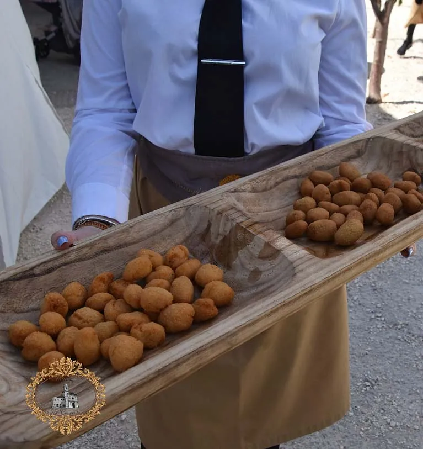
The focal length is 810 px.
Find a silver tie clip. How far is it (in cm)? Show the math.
Pixel: (223, 62)
Opposite edges: (201, 61), (245, 63)
Size in the image = sqrt((245 - 201)^2 + (63 - 61)^2) = 44 px
True size: about 6.1 cm
Depth = focal length * true size / size in the image = 810 * 6.1 / 44 = 112.3 cm
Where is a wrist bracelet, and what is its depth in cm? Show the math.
Pixel: (95, 222)
Opposite edges: (73, 223), (118, 222)
Size in the image = sqrt((118 - 73)^2 + (223 - 222)^2) = 45 px
True size: about 6.3 cm
Depth = focal length * true size / size in the image = 810 * 6.3 / 45 = 113.4 cm
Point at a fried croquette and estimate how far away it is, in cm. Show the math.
Pixel: (87, 346)
Opposite edges: (86, 327), (87, 365)
Size in the image = sqrt((87 - 86)^2 + (365 - 327)^2) = 38 px
True size: about 4.4 cm
Depth = focal length * true size / size in the image = 810 * 4.4 / 38 = 93.8 cm
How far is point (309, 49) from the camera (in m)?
1.148
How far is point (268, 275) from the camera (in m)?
1.050
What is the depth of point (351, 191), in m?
1.233
